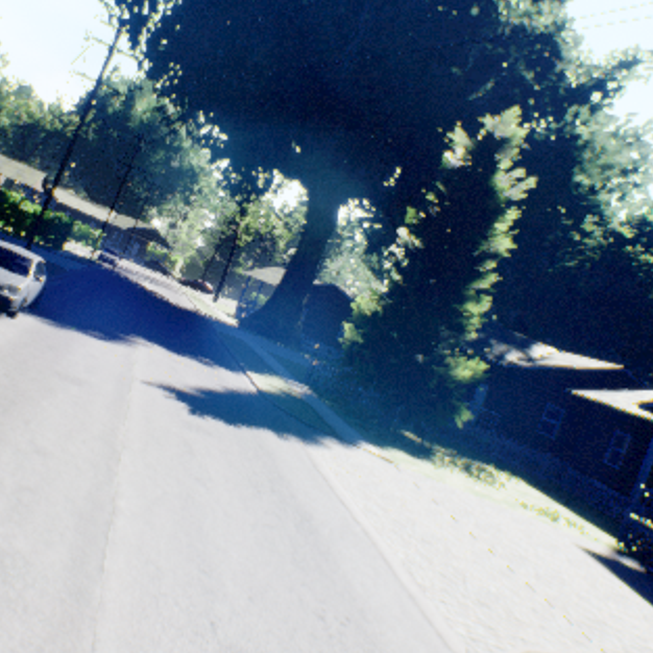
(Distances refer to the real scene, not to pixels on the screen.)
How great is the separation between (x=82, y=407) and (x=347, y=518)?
502cm

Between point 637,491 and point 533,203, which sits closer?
point 637,491

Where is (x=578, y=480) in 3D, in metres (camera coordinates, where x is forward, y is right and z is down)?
(35.55, 11.76, 7.11)

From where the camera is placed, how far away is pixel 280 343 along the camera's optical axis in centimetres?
5495

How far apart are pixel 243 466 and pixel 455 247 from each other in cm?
1699

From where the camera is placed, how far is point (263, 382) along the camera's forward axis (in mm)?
24933

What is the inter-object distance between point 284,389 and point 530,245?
38978mm

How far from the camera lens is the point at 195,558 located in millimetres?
7777

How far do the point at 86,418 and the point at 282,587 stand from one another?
15.6 feet

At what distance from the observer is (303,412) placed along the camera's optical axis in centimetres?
2204

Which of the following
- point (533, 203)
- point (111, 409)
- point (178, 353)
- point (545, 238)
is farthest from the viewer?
point (545, 238)

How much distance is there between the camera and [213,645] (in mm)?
6248

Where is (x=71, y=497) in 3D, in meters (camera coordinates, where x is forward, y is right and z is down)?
(7.75, -3.02, 1.98)

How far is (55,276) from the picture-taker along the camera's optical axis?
3031cm

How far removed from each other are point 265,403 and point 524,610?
10.6 m

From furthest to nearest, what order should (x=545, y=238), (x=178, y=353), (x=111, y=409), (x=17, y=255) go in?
1. (x=545, y=238)
2. (x=178, y=353)
3. (x=17, y=255)
4. (x=111, y=409)

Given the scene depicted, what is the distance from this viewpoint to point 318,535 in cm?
1064

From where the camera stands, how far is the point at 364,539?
11500 millimetres

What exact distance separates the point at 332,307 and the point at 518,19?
2905 cm

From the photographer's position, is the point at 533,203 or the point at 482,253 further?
the point at 533,203

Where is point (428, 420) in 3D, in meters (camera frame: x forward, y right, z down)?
(26.85, 3.65, 3.37)

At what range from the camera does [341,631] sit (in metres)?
7.79

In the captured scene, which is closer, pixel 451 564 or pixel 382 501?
pixel 451 564
